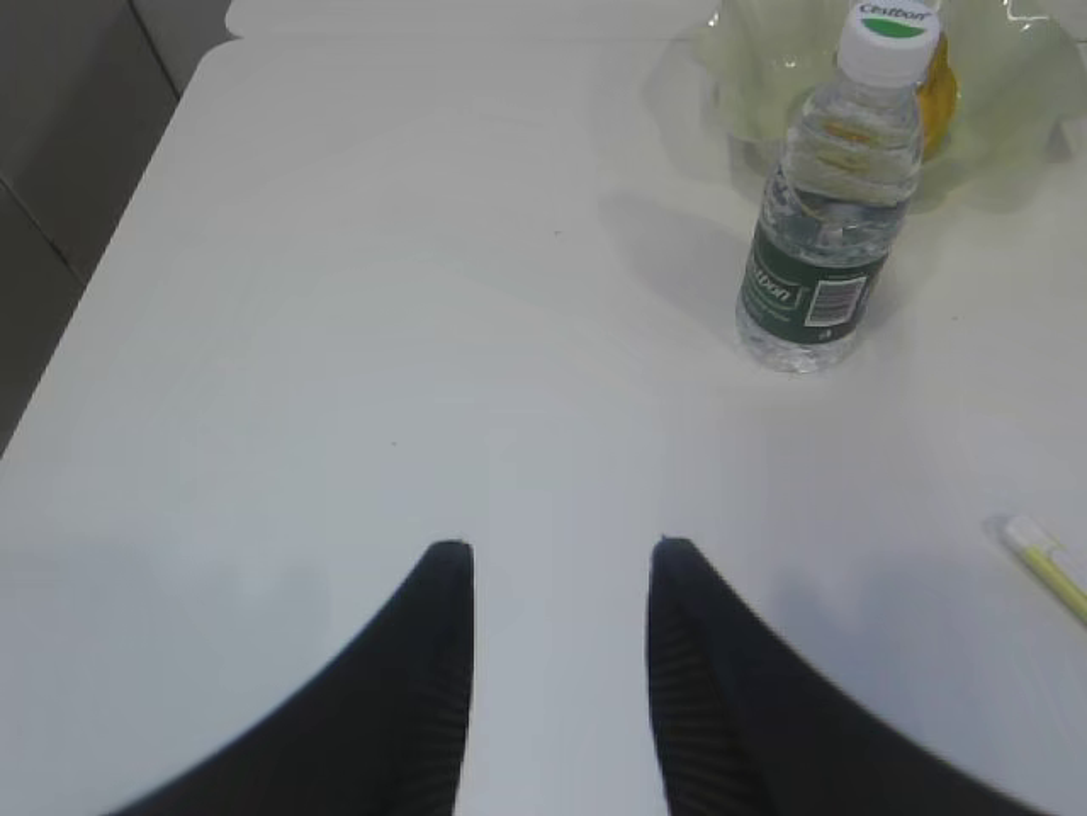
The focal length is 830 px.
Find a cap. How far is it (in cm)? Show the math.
Location: (889, 38)
Endpoints: (843, 33), (933, 51)
Apparent size = sqrt((933 - 843)^2 + (51 - 33)^2) = 92 px
Actual size ≈ 3.0 cm
Distance from the camera = focal length * actual size / apparent size = 830 * 3.0 / 92 = 27.1 cm
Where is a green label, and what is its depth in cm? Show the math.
Location: (809, 305)
Endpoints: (746, 275), (862, 305)
Apparent size = sqrt((862 - 746)^2 + (305 - 275)^2) = 120 px
Actual size ≈ 5.3 cm
Distance from the camera = focal length * actual size / apparent size = 830 * 5.3 / 120 = 36.7 cm
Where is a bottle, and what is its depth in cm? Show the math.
Location: (843, 179)
Endpoints: (779, 159), (906, 209)
Apparent size = sqrt((906 - 779)^2 + (209 - 159)^2) = 136 px
Actual size ≈ 5.4 cm
Distance from the camera = focal length * actual size / apparent size = 830 * 5.4 / 136 = 33.0 cm
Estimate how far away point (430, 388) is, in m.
0.419
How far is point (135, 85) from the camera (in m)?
1.253
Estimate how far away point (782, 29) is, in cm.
53.4
